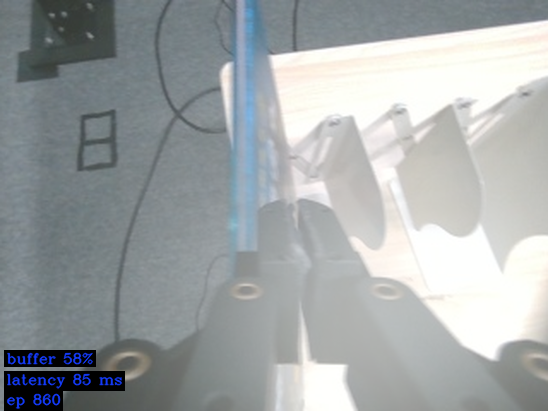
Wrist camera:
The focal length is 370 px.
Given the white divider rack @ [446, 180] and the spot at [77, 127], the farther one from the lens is the spot at [77, 127].
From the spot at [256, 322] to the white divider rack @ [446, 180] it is 309 mm.
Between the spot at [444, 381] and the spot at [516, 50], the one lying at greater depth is the spot at [516, 50].
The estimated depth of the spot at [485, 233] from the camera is 426 mm.
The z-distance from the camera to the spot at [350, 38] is 1327 mm.
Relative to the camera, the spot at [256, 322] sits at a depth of 63 mm.
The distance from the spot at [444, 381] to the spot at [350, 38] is 1440 mm.
